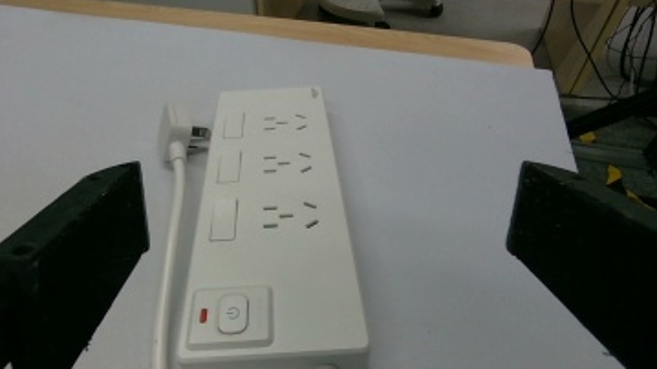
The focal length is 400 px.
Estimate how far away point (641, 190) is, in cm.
109.2
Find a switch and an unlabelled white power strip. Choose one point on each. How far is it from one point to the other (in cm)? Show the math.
Switch: pixel (233, 304), depth ~ 18.4 cm
Unlabelled white power strip: pixel (273, 311), depth ~ 18.4 cm
Difference in the image plane ~ 1.9 cm
Depth difference = 18.4 - 18.4 = 0.0 cm
Total distance = sqrt(difference in the image plane**2 + depth difference**2) = sqrt(1.9**2 + 0.0**2) = 1.9 cm
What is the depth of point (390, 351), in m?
0.192
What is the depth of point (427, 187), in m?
0.272
